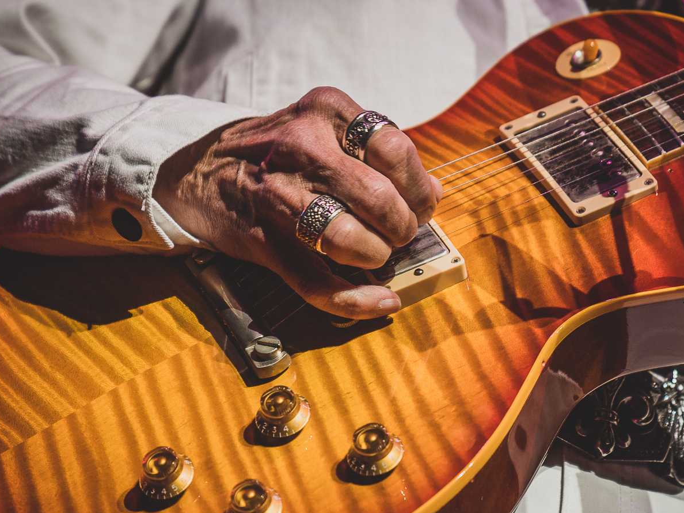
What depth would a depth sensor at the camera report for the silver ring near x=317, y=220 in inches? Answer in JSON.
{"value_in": 13.0}
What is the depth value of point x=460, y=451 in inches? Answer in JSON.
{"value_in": 12.0}
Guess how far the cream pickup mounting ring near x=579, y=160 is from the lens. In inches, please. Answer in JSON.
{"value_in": 15.7}
